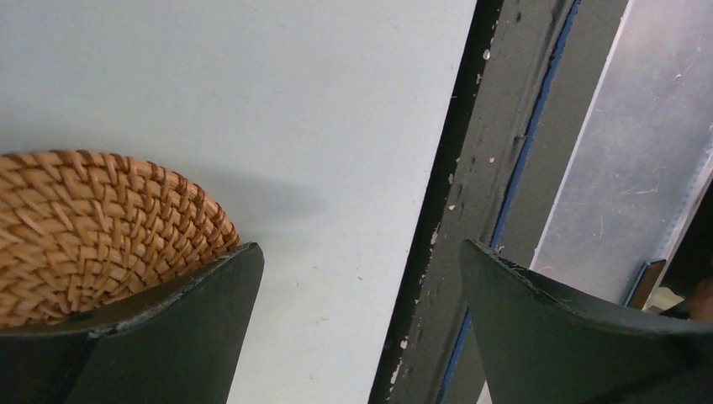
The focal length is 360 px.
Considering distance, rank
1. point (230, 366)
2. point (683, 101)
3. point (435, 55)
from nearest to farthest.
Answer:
point (230, 366), point (435, 55), point (683, 101)

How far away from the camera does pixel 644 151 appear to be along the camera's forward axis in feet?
1.12

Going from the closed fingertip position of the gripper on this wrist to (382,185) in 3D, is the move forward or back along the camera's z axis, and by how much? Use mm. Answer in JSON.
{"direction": "forward", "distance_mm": 30}

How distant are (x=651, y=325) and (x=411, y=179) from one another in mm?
134

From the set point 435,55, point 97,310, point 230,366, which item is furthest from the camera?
point 435,55

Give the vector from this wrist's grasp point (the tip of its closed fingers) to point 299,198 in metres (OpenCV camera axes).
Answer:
(-0.024, -0.021, 0.007)

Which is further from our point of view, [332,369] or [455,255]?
[455,255]

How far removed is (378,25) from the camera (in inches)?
5.84

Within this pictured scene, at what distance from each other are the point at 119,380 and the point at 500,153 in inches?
8.32

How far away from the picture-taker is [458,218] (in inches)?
8.66

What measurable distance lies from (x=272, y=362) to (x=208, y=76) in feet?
0.45

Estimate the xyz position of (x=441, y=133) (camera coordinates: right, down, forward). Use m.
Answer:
(0.043, -0.036, 0.190)

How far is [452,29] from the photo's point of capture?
0.17 metres

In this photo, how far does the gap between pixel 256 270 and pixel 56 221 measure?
0.07 meters

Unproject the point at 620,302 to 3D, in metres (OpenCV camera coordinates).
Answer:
(0.345, 0.132, 0.473)

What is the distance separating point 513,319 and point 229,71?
0.12 m

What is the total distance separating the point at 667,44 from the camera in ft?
0.95

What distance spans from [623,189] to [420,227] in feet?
0.85

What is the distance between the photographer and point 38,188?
10.0 centimetres

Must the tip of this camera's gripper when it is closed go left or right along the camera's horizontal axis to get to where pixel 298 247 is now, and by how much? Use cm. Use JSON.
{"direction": "left", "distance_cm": 2.6}

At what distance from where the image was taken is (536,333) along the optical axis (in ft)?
0.27

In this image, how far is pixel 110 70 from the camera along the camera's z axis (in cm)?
10.5

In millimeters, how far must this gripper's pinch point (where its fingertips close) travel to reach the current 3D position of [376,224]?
40

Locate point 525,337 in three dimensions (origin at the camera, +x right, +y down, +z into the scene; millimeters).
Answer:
(41, 33, 89)

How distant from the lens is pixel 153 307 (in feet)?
0.27

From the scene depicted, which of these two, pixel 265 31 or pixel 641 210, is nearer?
pixel 265 31
